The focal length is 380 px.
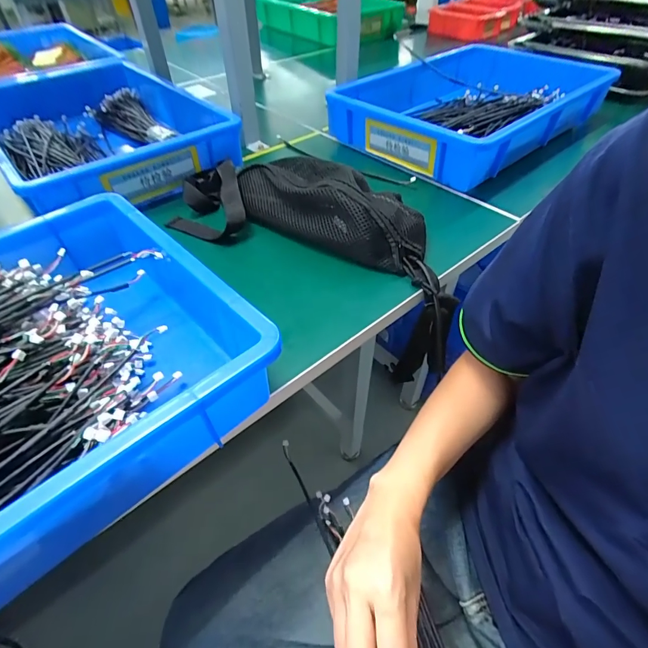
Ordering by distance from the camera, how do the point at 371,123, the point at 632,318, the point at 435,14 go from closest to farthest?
1. the point at 632,318
2. the point at 371,123
3. the point at 435,14

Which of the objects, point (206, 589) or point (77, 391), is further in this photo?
point (206, 589)

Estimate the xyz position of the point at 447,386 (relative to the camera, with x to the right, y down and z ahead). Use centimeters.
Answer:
(12.3, 6.3, 38.0)

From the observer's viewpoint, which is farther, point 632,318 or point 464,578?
point 464,578

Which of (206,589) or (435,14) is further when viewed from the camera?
(435,14)

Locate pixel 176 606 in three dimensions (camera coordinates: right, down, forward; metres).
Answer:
(-0.165, 0.316, 0.428)

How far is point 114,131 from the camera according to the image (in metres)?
0.72

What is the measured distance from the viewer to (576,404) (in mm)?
260

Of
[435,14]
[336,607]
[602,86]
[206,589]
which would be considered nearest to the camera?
[336,607]

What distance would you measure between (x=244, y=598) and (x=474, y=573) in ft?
0.75

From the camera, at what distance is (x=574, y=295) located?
9.76 inches

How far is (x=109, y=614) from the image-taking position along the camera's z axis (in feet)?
2.82

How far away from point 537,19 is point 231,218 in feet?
2.89

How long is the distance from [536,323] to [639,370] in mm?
67

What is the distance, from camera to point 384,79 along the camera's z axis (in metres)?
0.67

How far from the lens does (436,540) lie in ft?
1.28

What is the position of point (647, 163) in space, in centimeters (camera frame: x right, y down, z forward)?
(17.3, -8.5, 20.4)

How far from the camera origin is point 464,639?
377mm

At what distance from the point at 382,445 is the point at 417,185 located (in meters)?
0.83

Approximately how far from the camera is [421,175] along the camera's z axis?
0.55 metres

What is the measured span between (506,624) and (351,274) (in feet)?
1.16

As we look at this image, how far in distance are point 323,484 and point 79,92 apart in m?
1.07

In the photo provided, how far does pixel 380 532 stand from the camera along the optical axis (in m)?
0.28
